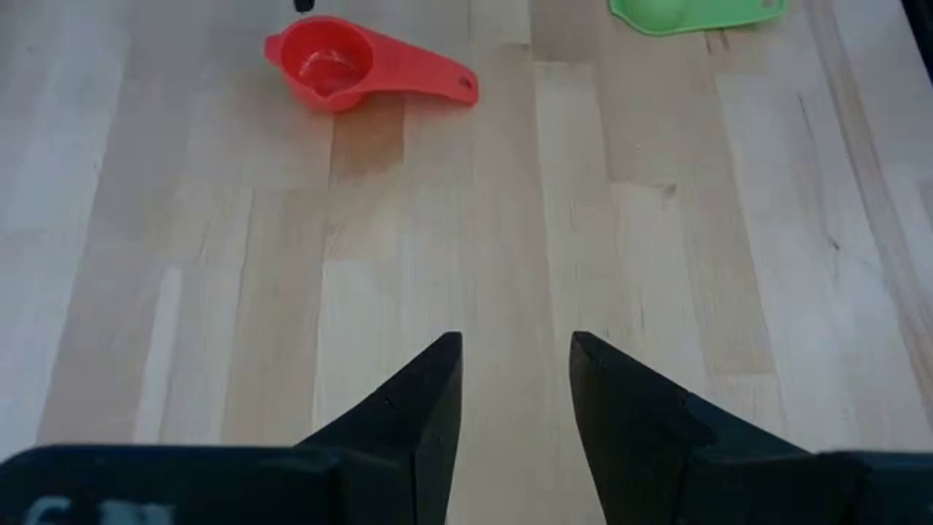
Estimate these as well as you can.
Nudging the green measuring cup seen at (656, 21) so it sits nearer the image's vertical centre line means moving it which way, left or right?
a) left
b) right

a

If a plate must go to the right of both the red measuring cup seen at (341, 63) and the green measuring cup seen at (656, 21) in the image, which one must it go beside, the red measuring cup seen at (341, 63) or the green measuring cup seen at (656, 21)?
a) the green measuring cup
b) the red measuring cup

a

